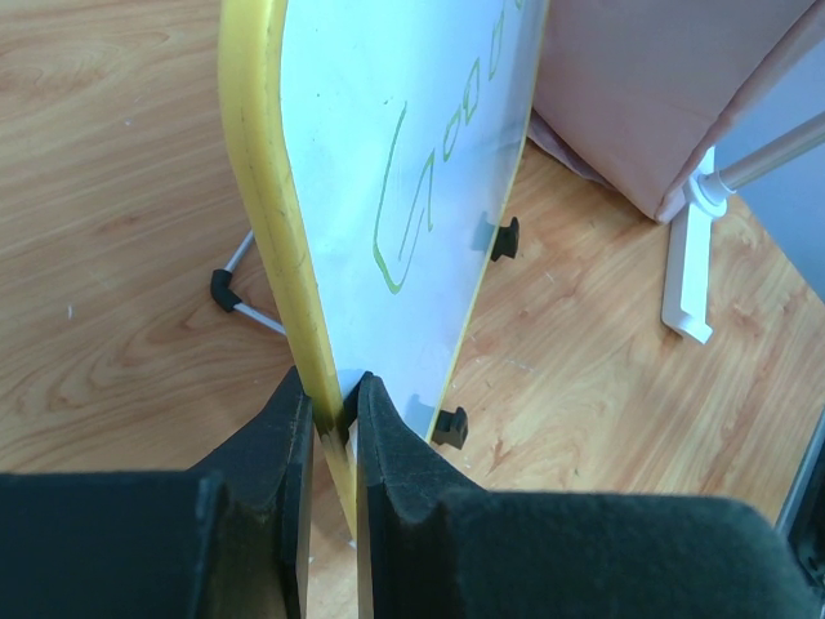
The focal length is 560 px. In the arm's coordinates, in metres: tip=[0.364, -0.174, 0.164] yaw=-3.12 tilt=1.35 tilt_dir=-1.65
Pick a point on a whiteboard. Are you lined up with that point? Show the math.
Whiteboard: pixel (409, 71)
Spot straight below the gripper: (334, 384)
Gap right in the picture ≈ -0.006 m, after correcting for the viewing angle (in raw pixels, the point is right of the landing spot)
Gap up in the picture ≈ 0.054 m
Picture right, in the arm's axes = (cos(yaw), sin(yaw)) = (cos(-3.12), sin(-3.12)) = (-1.000, -0.022)
Picture up, in the arm's axes = (-sin(yaw), cos(yaw)) = (0.022, -1.000)
Move = gap right · picture right + gap up · picture up = -0.006 · (-1.000, -0.022) + 0.054 · (0.022, -1.000) = (0.007, -0.054) m
Goal = tip + move = (0.364, -0.174) + (0.007, -0.054) = (0.371, -0.228) m
Length of the move = √(0.007² + (-0.054)²) = 0.054 m
Lined up (within 0.02 m)? 0.054 ≥ 0.02, so no
